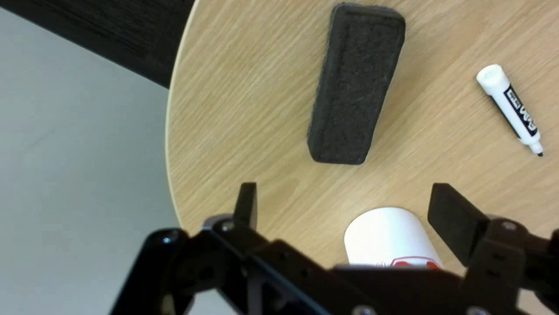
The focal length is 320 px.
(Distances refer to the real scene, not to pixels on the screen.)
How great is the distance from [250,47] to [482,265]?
8.33 inches

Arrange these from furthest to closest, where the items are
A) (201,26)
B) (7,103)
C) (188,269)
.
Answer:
(7,103)
(201,26)
(188,269)

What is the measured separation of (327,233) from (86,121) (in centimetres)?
56.7

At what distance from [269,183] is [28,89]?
61.0cm

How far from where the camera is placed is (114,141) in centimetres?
66.4

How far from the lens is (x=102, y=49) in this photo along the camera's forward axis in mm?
905

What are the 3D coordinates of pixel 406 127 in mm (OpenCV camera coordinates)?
(114, -29, 296)

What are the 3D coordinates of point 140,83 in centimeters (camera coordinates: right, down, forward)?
(-39.7, -20.9, 89.8)

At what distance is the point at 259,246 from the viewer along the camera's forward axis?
97 millimetres

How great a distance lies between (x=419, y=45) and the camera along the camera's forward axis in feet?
0.84

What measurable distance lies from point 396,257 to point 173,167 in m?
0.23

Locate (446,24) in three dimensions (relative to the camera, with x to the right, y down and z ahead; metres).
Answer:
(0.126, -0.103, 0.246)

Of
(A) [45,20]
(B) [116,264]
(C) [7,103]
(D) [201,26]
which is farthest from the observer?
(A) [45,20]

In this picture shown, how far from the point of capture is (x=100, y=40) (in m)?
0.91

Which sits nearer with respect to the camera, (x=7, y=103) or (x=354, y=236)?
(x=354, y=236)

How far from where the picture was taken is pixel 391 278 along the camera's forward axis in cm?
9.2

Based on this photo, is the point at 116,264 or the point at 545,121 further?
the point at 116,264

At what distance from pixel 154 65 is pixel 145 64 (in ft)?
0.08

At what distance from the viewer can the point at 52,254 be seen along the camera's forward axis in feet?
1.43

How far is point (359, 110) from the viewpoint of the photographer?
261 millimetres

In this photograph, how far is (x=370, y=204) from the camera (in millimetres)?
349

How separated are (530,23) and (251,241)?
27.9 cm
